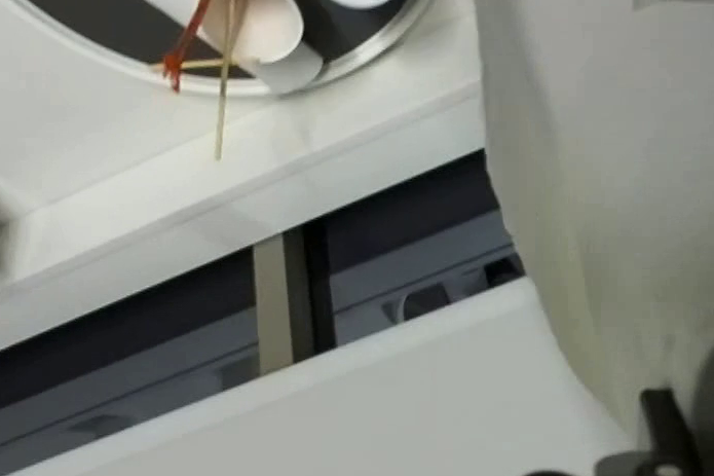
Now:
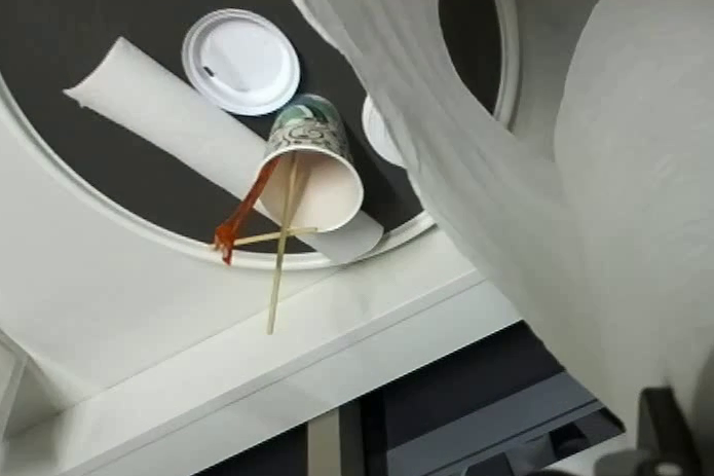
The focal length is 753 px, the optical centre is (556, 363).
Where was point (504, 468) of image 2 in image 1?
[441, 296]
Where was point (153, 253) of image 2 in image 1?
[92, 69]
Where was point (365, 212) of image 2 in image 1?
[305, 42]
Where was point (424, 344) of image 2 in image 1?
[365, 177]
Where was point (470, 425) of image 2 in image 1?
[408, 255]
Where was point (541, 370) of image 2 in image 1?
[480, 205]
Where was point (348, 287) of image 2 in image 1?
[289, 116]
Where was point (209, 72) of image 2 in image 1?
out of view
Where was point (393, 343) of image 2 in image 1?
[335, 174]
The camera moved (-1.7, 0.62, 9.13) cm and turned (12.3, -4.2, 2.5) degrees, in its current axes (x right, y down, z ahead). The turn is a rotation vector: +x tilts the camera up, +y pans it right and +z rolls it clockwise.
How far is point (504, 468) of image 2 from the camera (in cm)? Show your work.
Match in image 1: (441, 296)
Lens distortion: small
Corrected for the turn = (441, 296) rotated by (-12.3, 4.2, -2.5) degrees = (497, 462)
Disparity in x = 497 − 504 = -7 px, too small to triangulate
Estimated depth ≈ 100.8 cm
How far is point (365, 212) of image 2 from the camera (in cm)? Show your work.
Match in image 1: (305, 42)
Lens distortion: small
Corrected for the turn = (305, 42) rotated by (-12.3, 4.2, -2.5) degrees = (369, 233)
Disparity in y = 233 − 212 = 21 px
Pixels from centre = 233 − 363 = -130 px
Depth = (focal length × move down − pixels from centre × move ahead) ÷ disparity = (753 × 0.62 − (-130) × 9.13) ÷ 21 = (466.86 − (-1186.9)) ÷ 21 = 1653.76 ÷ 21 = 78.8 cm
